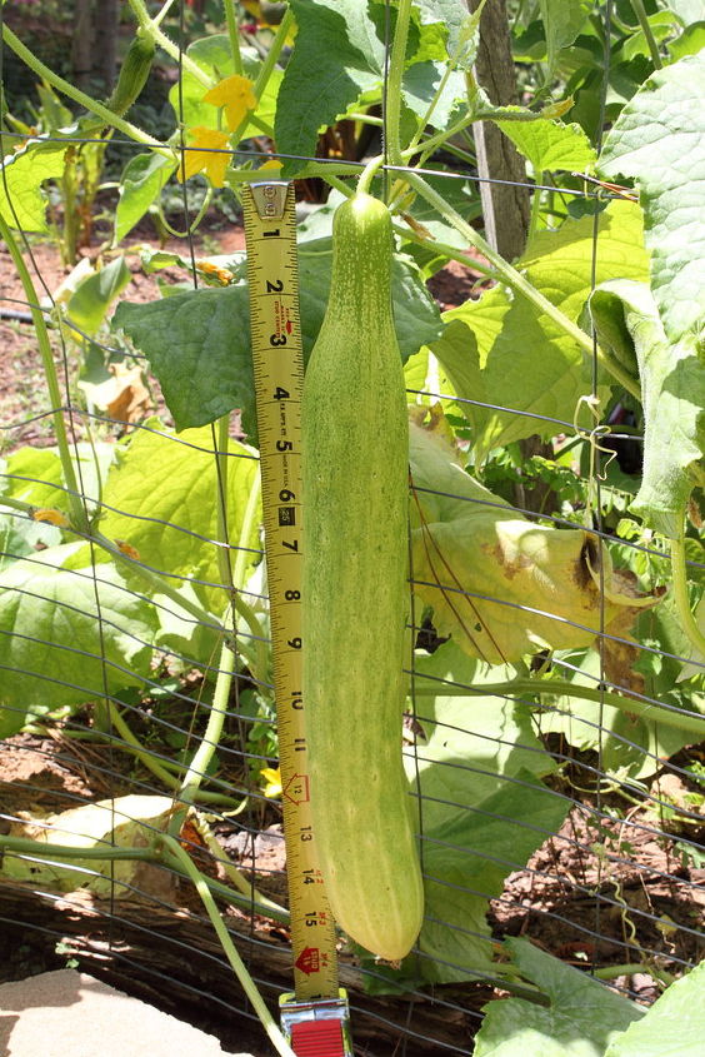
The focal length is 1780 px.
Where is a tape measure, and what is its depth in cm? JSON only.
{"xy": [286, 594], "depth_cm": 94.1}
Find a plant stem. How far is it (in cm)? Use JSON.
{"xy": [523, 284], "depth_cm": 89.6}
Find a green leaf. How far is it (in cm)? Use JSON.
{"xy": [470, 812], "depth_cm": 102.0}
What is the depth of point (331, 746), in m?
0.835
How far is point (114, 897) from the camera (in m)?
1.084
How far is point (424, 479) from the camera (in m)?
1.011
